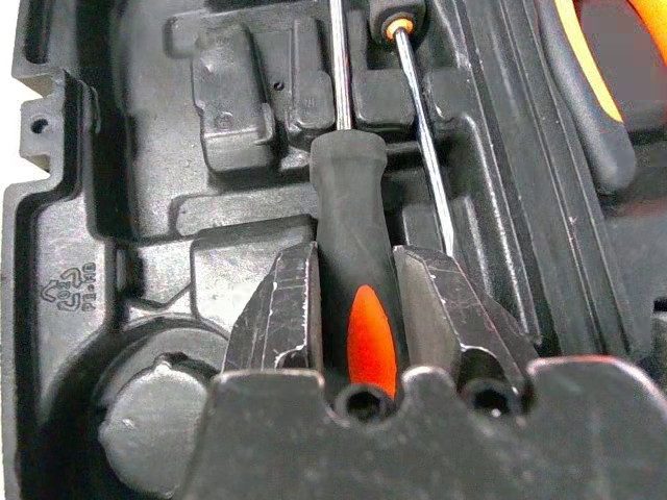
The distance from the camera to pixel (439, 32) minus the distance to pixel (29, 449) comes out to 3.4 centimetres.
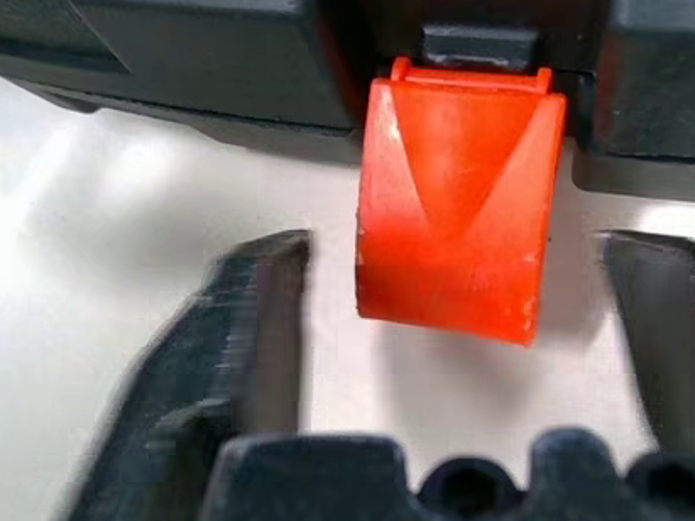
The distance from the camera to pixel (32, 87) minus the distance to pixel (426, 266) comes out to 4.4 centimetres.
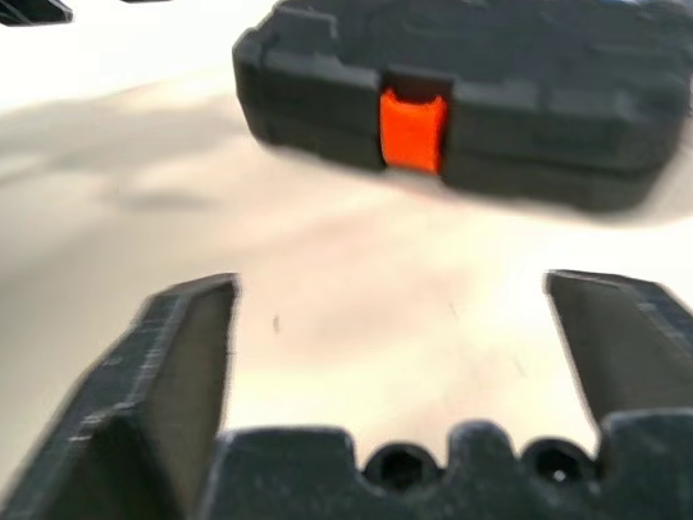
The distance from the camera to pixel (603, 62) minus the distance to pixel (159, 454) comes out to 15.4 centimetres.
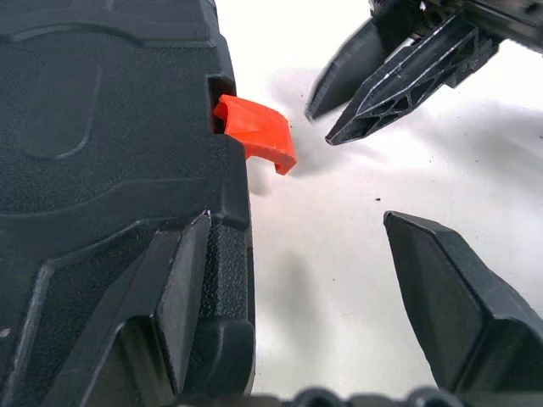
The distance from the camera to pixel (519, 221) minus the distance to pixel (291, 369) comes out to 6.2 centimetres.
